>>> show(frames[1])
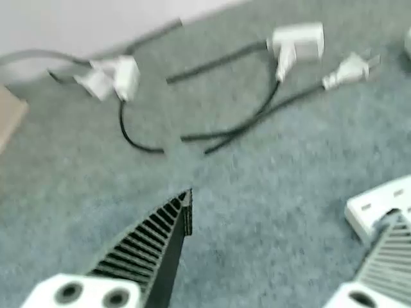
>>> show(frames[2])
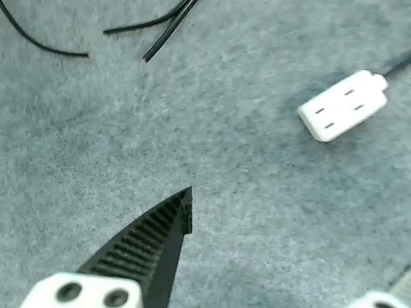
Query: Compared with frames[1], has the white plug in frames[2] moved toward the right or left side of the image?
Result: right
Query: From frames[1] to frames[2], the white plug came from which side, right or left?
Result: left
